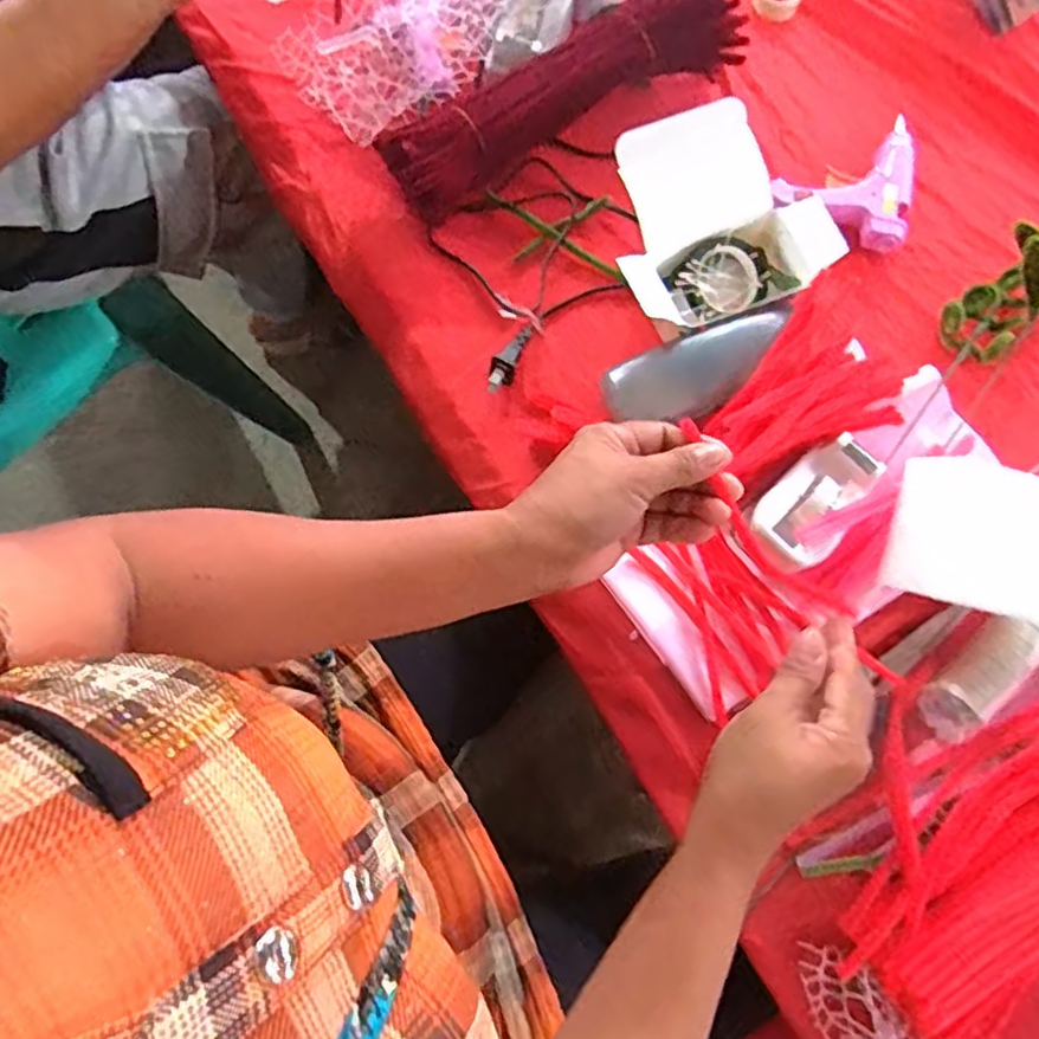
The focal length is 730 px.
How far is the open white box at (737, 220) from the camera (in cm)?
52.6
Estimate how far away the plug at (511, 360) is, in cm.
52.0
